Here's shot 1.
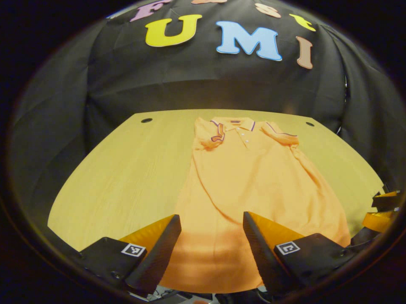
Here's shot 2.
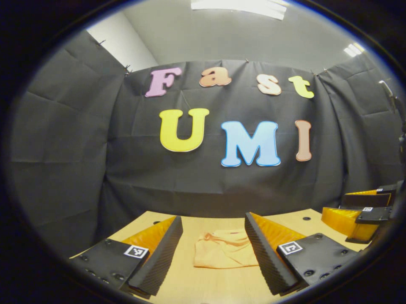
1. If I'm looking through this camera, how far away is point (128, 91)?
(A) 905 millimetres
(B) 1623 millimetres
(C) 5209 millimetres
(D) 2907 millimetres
A
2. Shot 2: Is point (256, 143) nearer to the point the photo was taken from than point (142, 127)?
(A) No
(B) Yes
B
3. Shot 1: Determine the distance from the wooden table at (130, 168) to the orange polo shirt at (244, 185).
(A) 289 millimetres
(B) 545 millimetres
A
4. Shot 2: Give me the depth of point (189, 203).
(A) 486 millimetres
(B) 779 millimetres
B
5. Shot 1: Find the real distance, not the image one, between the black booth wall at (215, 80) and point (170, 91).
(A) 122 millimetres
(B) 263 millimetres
B
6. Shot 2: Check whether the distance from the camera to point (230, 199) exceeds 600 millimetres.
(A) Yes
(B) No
A
